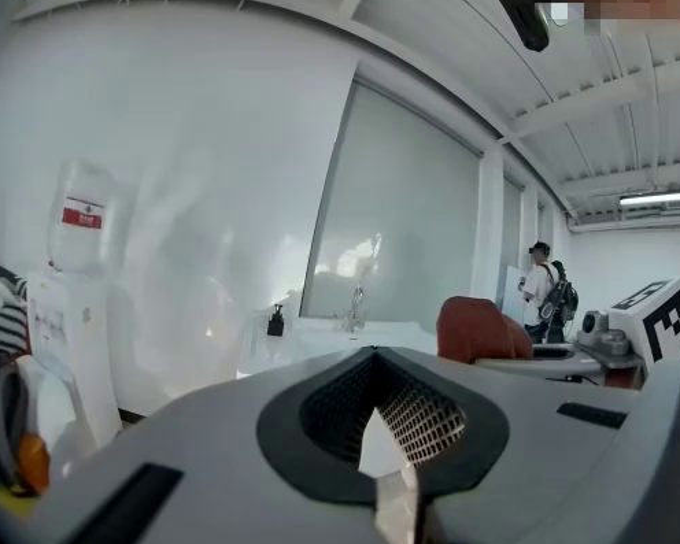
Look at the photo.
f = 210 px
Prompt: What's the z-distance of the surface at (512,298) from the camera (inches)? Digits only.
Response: 84.0

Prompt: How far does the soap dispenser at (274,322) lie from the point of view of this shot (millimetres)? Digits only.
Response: 945

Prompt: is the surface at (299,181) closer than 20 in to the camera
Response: nope

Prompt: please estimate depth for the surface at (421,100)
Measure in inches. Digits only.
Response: 58.2

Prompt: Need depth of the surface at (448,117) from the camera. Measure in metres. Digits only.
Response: 1.583

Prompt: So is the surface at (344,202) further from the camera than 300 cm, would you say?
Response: nope

